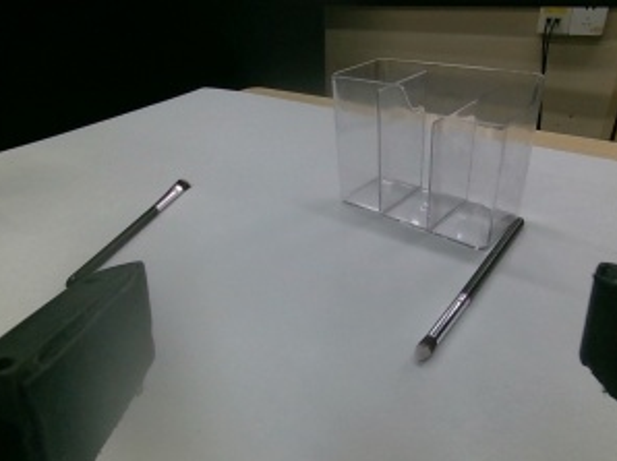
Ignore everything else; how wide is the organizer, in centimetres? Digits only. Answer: 13.1
